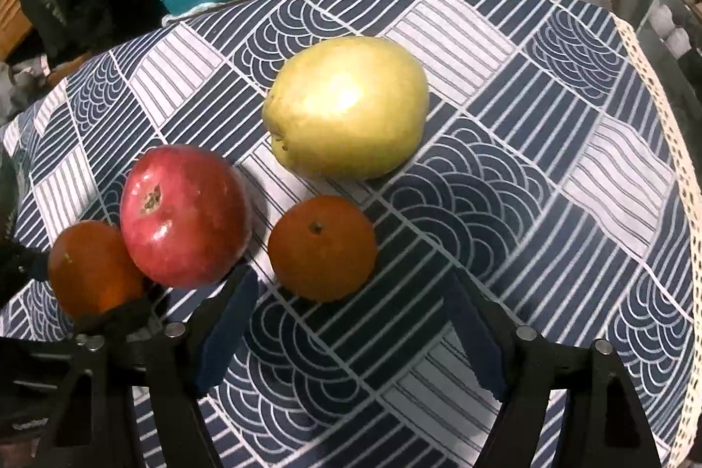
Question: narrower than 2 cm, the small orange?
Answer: nope

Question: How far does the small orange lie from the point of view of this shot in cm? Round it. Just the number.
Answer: 11

